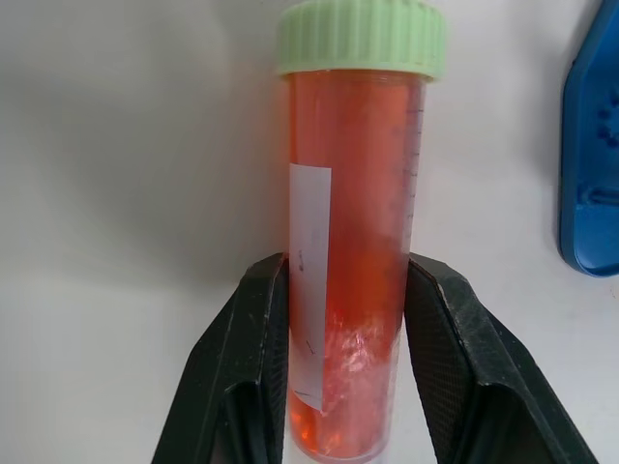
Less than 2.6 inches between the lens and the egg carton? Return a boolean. no egg carton in this image
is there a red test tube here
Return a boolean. true
